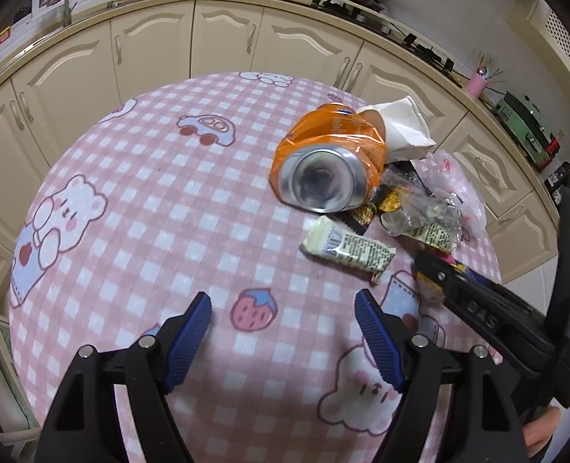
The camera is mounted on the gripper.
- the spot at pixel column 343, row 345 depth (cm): 13.9
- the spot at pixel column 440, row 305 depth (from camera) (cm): 17.3
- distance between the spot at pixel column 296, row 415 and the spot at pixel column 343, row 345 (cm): 5.7
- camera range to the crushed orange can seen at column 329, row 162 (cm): 15.6
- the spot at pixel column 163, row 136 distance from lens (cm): 18.8
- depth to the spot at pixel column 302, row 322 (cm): 14.1
